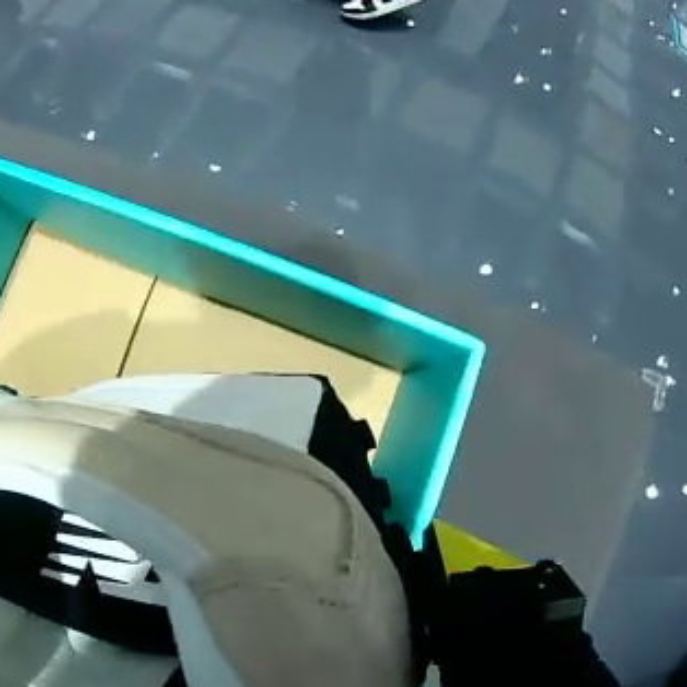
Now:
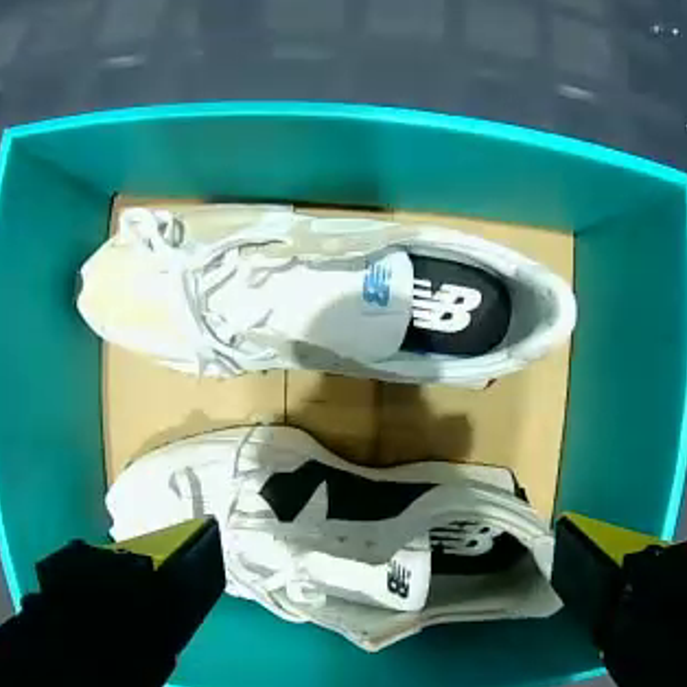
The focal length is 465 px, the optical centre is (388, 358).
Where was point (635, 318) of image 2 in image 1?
[406, 463]
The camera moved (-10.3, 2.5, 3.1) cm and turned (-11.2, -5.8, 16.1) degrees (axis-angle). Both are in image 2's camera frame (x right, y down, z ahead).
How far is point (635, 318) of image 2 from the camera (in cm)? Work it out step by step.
Same point in image 1: (406, 463)
Lens distortion: too large to triangulate
Depth by eye ≈ 25.8 cm
